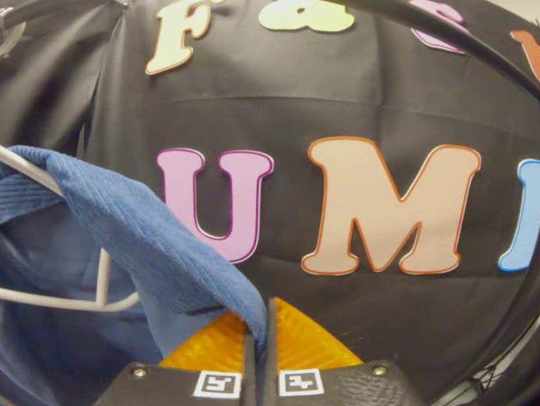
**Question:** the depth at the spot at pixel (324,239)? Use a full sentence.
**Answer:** The spot at pixel (324,239) has a depth from the camera of 472 mm.

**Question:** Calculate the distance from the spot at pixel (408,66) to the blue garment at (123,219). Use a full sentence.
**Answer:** As the crow flies, the spot at pixel (408,66) to the blue garment at (123,219) is 611 mm.

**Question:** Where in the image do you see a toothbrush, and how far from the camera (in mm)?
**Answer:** I'd need a view that shows the toothbrush, and this one doesn't.

